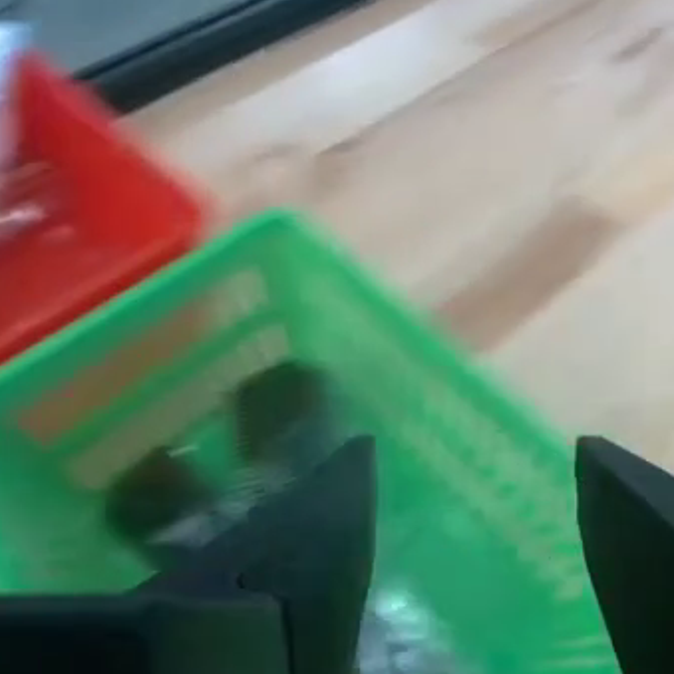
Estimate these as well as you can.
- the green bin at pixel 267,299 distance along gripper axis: 0.102 m.
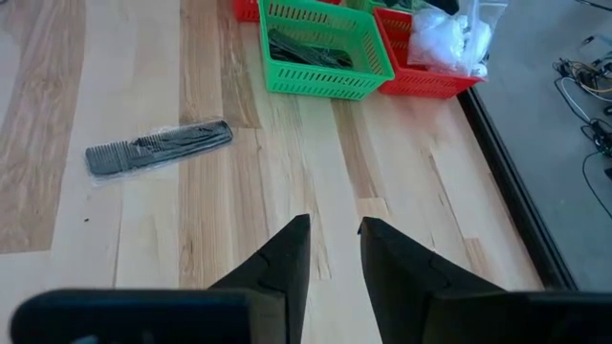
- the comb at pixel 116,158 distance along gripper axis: 0.161 m.
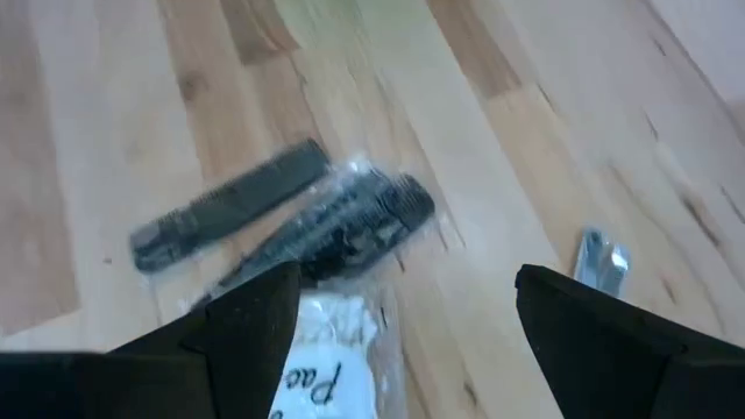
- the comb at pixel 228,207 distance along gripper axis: 0.114 m.
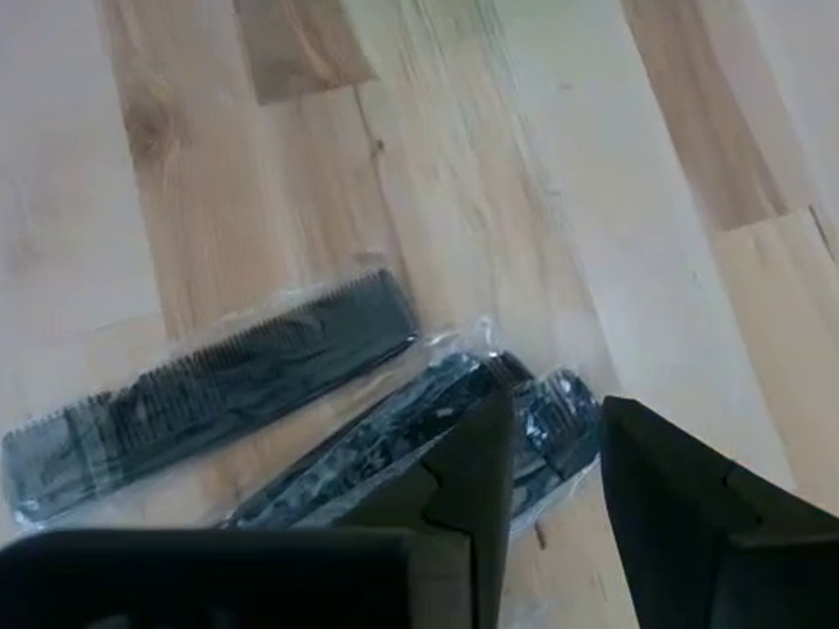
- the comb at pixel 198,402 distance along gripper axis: 0.055 m.
